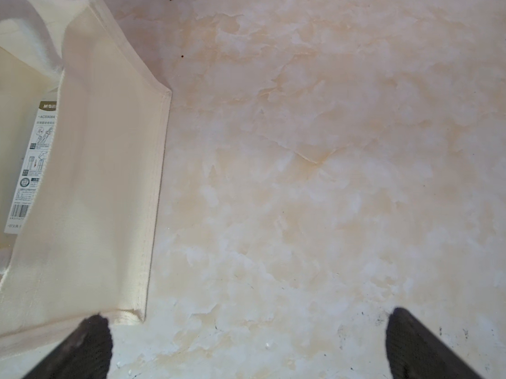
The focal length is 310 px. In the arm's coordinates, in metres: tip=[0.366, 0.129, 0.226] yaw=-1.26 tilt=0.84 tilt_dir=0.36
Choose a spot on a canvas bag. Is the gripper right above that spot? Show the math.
Canvas bag: pixel (106, 177)
Going straight down, the gripper lands at: (263, 303)
Gap right in the picture ~ -0.128 m
Gap up in the picture ~ 0.092 m
Picture right, in the arm's axes = (cos(yaw), sin(yaw)) = (cos(-1.26), sin(-1.26)) = (0.306, -0.952)
Picture up, in the arm's axes = (-sin(yaw), cos(yaw)) = (0.952, 0.306)
Move = gap right * picture right + gap up * picture up = -0.128 * (0.306, -0.952) + 0.092 * (0.952, 0.306) = (0.048, 0.150) m
Goal = tip + move = (0.366, 0.129) + (0.048, 0.150) = (0.414, 0.279) m
Distance to move = sqrt(0.048**2 + 0.150**2) = 0.157 m
Lined up (within 0.02 m)? 0.157 >= 0.02, so no
